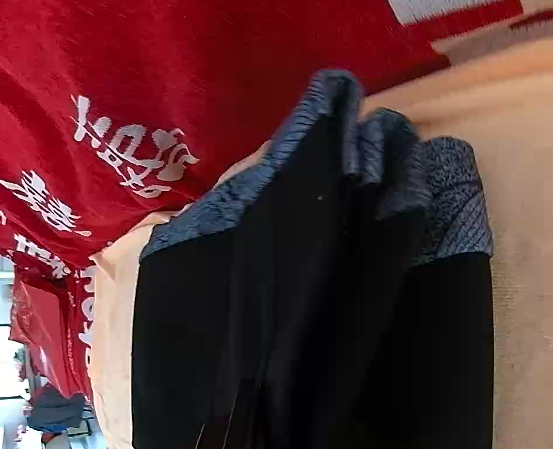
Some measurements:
Based on this photo, what's the distance between the point at 308,311 and the point at 408,170? Report lengths in centimeters. No need to be exact. Write numbers in words.
six centimetres
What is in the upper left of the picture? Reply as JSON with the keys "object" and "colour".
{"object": "cloth with white characters", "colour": "red"}
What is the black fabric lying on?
A pale orange cloth
Is it the case that the surface at 498,66 is closer to the camera than the surface at 386,270? Reply YES or NO.
NO
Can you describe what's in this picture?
A black piece of fabric with a patterned blue-grey edge lies on a pale orange cloth, next to a red cloth with white characters on it.
